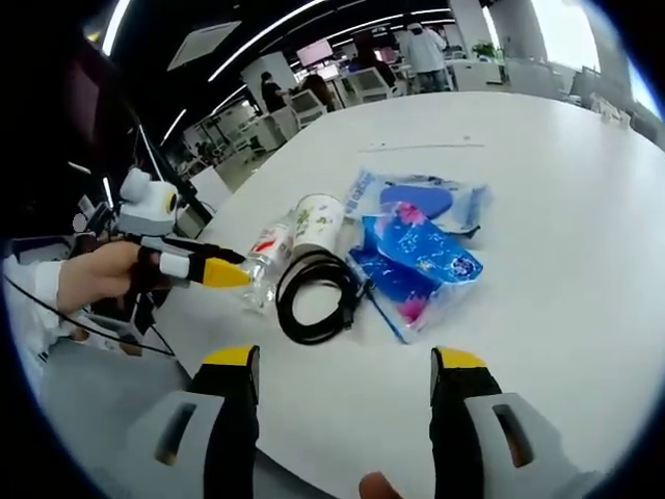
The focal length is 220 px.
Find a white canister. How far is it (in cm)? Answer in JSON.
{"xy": [319, 212], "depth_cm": 27.5}
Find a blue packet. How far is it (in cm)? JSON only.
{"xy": [419, 269], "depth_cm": 18.7}
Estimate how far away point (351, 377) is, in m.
0.185
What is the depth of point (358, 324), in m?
0.220
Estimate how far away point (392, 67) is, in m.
1.986
